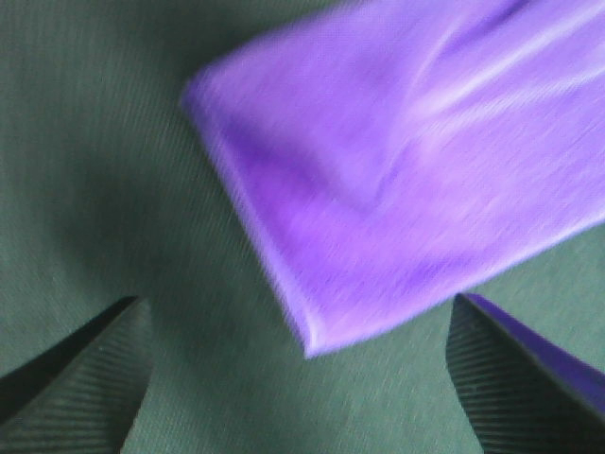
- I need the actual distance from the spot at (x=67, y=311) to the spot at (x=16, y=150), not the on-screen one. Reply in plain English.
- It comes to 61 mm.
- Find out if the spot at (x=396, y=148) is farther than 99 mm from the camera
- Yes
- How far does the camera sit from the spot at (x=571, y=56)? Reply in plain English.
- Close to 193 mm.
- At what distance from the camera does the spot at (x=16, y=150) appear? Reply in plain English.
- Maybe 166 mm.
